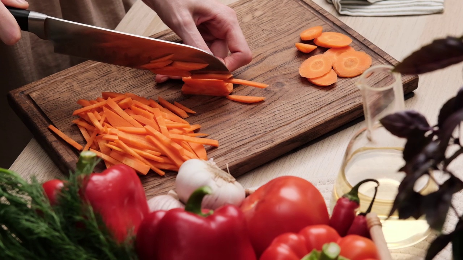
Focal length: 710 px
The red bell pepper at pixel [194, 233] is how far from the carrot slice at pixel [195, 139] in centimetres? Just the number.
25.4

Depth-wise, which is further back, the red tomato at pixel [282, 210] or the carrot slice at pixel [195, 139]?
carrot slice

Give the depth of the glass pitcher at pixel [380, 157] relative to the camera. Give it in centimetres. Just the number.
62.6

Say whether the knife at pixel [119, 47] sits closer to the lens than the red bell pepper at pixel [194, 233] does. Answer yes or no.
No.

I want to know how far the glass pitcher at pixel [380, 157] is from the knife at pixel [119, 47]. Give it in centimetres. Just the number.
34.1

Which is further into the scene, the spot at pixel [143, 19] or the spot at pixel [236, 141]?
spot at pixel [143, 19]

